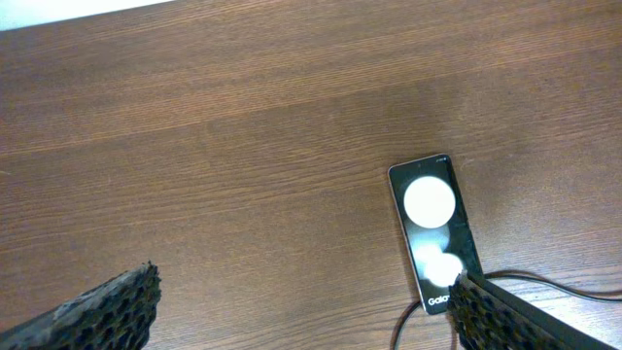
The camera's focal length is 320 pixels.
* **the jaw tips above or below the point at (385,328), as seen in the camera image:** above
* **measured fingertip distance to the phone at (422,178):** 281 millimeters
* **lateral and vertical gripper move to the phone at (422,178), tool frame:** 122 millimeters right and 83 millimeters down
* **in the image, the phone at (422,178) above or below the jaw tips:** above
